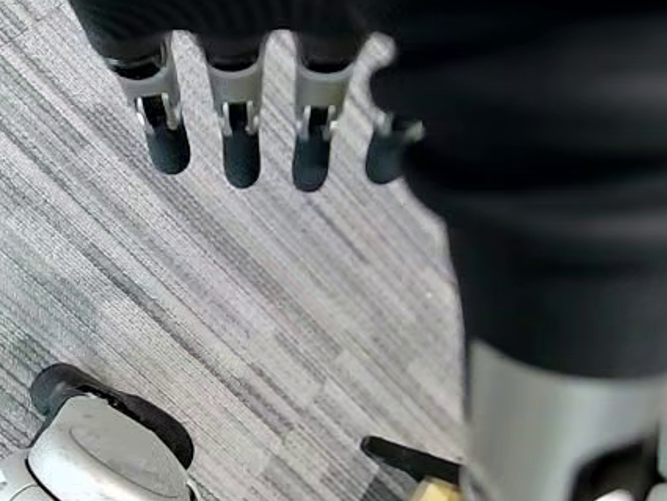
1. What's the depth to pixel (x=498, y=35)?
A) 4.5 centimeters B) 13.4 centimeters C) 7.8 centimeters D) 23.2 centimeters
A
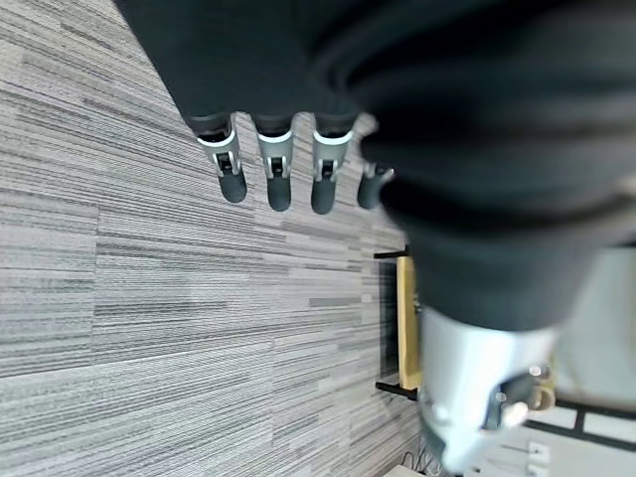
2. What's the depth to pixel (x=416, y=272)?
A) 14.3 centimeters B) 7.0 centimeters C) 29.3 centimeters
B
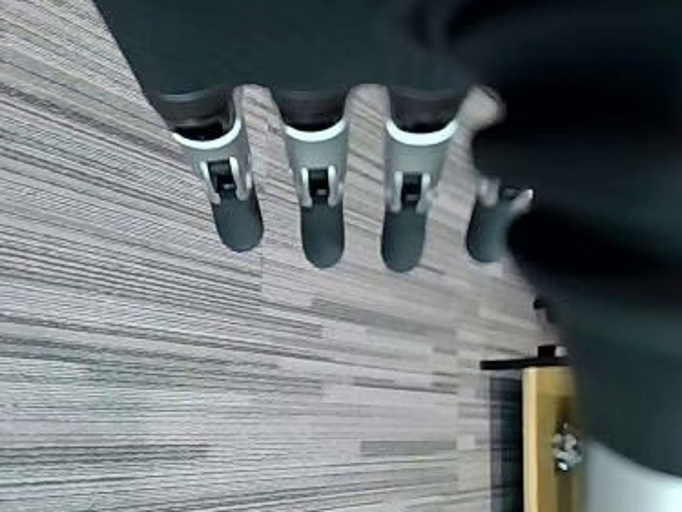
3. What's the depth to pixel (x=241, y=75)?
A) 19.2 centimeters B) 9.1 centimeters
B
